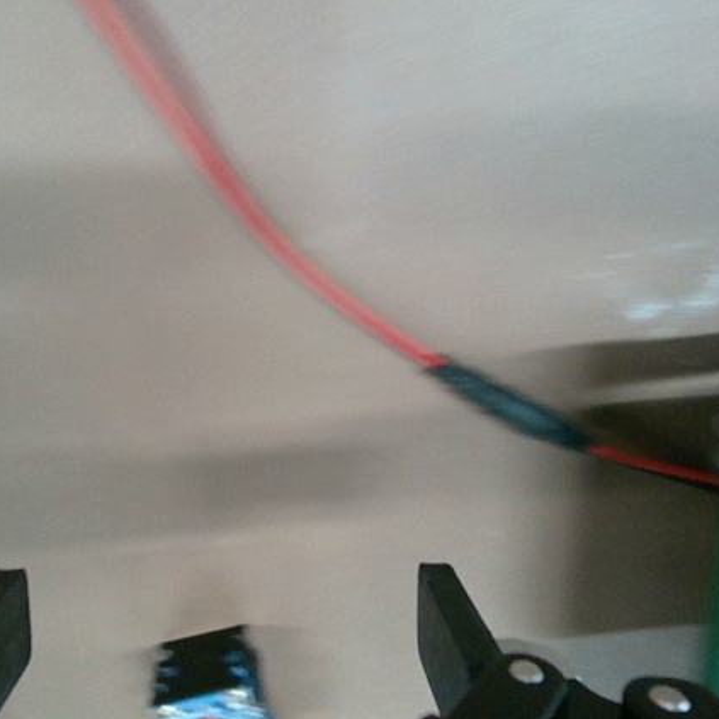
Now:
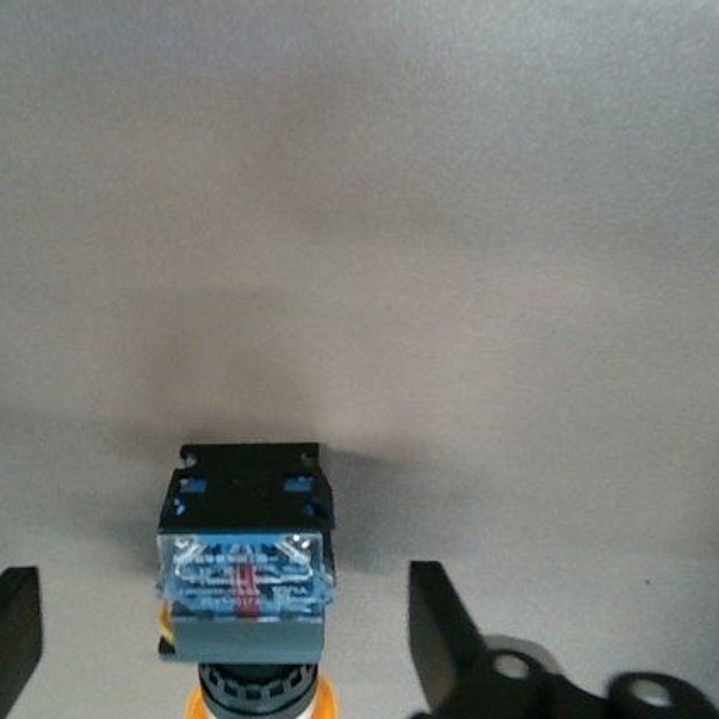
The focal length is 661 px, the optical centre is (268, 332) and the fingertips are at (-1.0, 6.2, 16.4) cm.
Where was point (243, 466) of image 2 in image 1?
[199, 652]
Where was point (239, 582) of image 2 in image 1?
out of view
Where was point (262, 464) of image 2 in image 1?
[210, 648]
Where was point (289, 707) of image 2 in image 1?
out of view
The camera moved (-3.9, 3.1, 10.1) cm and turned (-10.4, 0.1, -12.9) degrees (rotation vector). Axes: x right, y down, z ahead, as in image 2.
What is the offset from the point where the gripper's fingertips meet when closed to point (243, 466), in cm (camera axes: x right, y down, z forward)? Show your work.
Same point in image 1: (199, 652)
Lens distortion: small
Without the rotation = (199, 652) rotated by (10.4, -0.1, 12.9) degrees = (150, 494)
Shift in x = 150 − 243 = -93 px
Pixels from centre = 150 − 268 = -118 px
Depth = (focal length × move right − pixels from centre × move ahead) / shift = (661 × (-3.9) − (-118) × 10.1) / (-93) = (-2577.9 − (-1191.8)) / (-93) = -1386.1 / (-93) = 14.9 cm
Right of the camera = (x − centre x) × depth / focal length = (243 − 268) × 14.9 / 661 = -0.6 cm
Down from the camera = (y − centre y) × depth / focal length = (466 − 332) × 14.9 / 661 = 3.0 cm
From the fingertips = (right, down, depth) − fingertips = (-0.6, 3.0, 14.9) − (-1.0, 6.2, 16.4) = (0.4, -3.2, -1.5) cm
Between the fingers? no
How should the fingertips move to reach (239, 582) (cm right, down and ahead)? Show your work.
Same point in image 1: out of view, so can't triangulate
Depth by eye ≈ 13.3 cm
Right of the camera = (x − centre x) × depth / focal length = (239 − 268) × 13.3 / 661 = -0.6 cm
Down from the camera = (y − centre y) × depth / focal length = (582 − 332) × 13.3 / 661 = 5.0 cm
From the fingertips = (right, down, depth) − fingertips = (-0.6, 5.0, 13.3) − (-1.0, 6.2, 16.4) = (0.4, -1.2, -3.1) cm
Between the fingers? maybe
